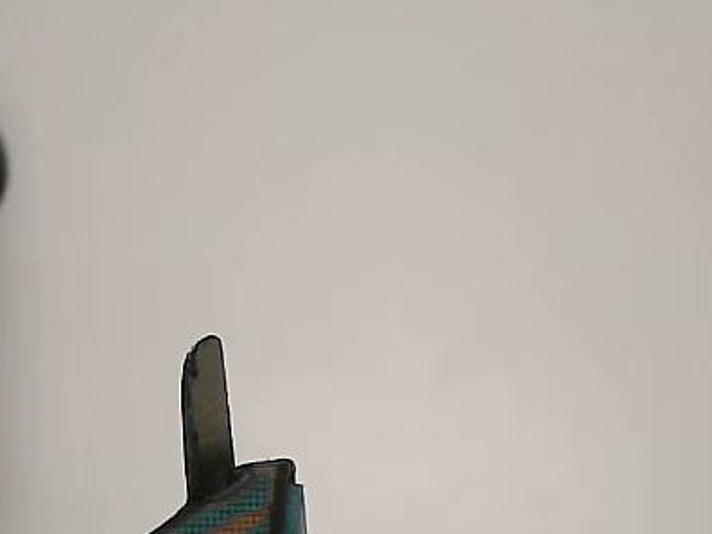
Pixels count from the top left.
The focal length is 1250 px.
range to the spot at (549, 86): 11.8 in.
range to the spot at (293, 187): 11.6 in.
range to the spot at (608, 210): 11.3 in.
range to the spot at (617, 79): 11.8 in.
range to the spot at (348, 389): 10.8 in.
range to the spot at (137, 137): 11.9 in.
